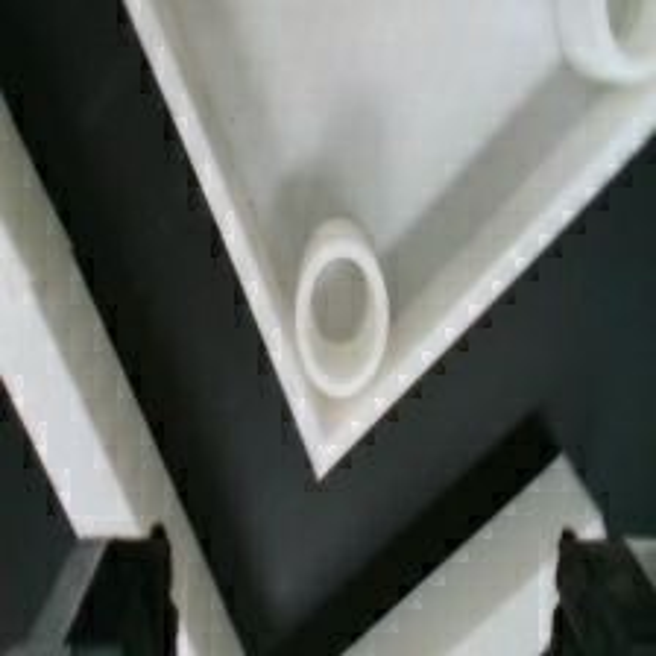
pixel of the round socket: (344, 308)
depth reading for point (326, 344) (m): 0.184
